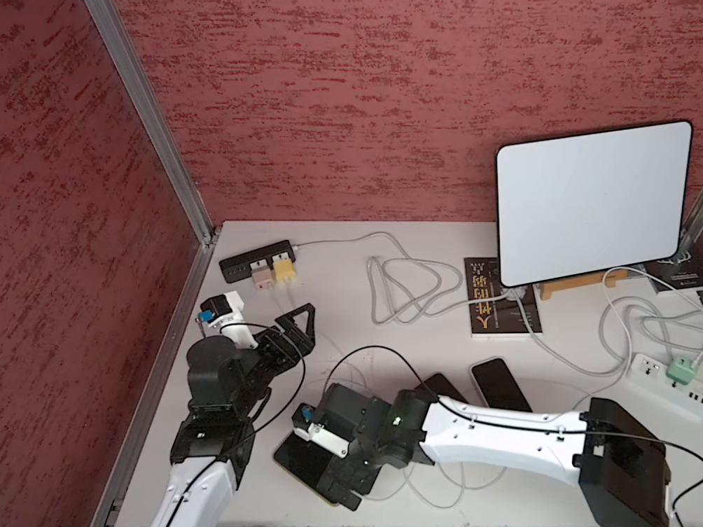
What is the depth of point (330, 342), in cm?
104.1
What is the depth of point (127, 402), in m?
0.972
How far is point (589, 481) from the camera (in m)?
0.501
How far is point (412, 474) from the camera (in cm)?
86.6
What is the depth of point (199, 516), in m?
0.505
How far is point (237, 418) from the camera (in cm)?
62.7
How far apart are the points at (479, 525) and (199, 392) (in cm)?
49.2
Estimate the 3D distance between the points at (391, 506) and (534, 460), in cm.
41.8
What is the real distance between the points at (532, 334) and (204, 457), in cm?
66.2
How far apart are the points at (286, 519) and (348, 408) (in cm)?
32.7
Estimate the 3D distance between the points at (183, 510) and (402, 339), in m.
0.586
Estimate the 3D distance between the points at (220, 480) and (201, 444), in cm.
5.8
